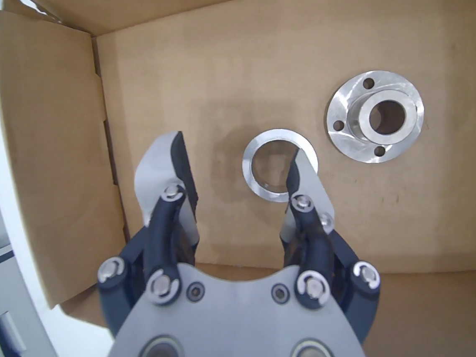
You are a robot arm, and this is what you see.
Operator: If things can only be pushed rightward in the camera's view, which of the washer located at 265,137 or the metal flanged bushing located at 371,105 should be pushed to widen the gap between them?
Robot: the metal flanged bushing
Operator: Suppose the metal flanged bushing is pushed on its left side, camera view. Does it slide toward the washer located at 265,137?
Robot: no
